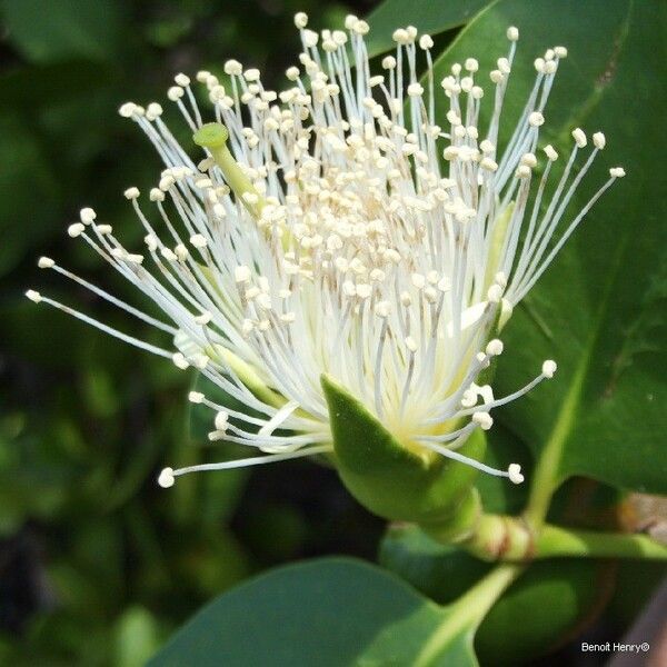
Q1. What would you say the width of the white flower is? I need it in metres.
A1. about 0.064 meters

